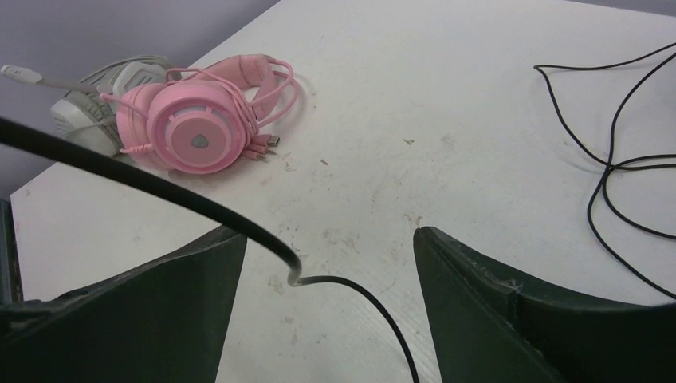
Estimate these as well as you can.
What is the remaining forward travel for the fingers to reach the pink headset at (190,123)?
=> 7.7 in.
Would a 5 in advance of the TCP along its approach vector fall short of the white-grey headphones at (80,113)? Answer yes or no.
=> Yes.
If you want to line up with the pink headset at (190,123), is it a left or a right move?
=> Left.
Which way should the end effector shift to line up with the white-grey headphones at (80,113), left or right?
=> Left.
